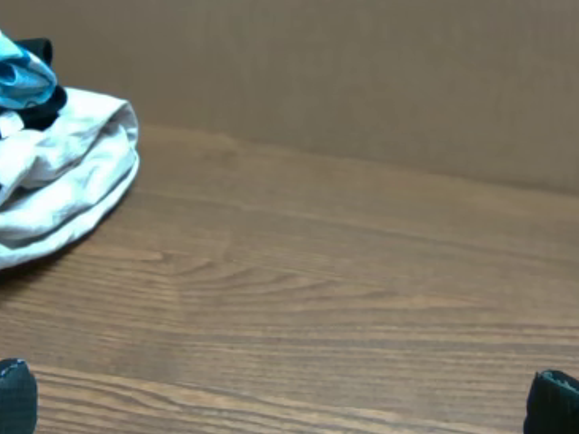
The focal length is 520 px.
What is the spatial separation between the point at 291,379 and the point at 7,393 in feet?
0.81

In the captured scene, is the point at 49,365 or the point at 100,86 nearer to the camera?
the point at 49,365

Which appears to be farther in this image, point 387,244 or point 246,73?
point 246,73

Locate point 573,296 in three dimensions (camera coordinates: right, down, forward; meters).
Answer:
(0.247, 0.069, 0.449)

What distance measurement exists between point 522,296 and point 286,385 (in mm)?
236

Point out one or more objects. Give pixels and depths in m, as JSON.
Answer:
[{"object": "brown cardboard wall", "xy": [413, 30], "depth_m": 0.538}]

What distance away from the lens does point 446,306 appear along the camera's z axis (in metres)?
0.41

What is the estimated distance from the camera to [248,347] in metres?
0.33

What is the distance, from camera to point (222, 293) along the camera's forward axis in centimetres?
37.2

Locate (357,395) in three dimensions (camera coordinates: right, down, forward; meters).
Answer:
(0.041, 0.109, 0.316)

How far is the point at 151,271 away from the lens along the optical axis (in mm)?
378

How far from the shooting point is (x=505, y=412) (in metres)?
0.33

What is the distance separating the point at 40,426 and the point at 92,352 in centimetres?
5.3

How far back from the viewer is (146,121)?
60.6 cm

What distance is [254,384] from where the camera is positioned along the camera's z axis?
30.9 centimetres

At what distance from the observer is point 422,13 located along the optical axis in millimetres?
528

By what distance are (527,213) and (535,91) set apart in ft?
0.45

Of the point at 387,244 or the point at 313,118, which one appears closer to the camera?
the point at 387,244
